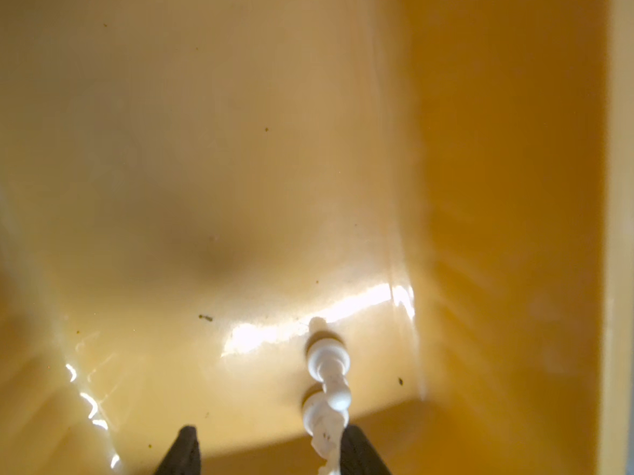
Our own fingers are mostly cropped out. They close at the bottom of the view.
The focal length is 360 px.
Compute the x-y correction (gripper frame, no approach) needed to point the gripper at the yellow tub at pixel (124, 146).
In the gripper's own frame, pointing the fingers straight at the yellow tub at pixel (124, 146) calls for a shift of 1.8 in left and 2.4 in up.

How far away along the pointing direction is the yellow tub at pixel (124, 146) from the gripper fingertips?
Something like 2.2 in.

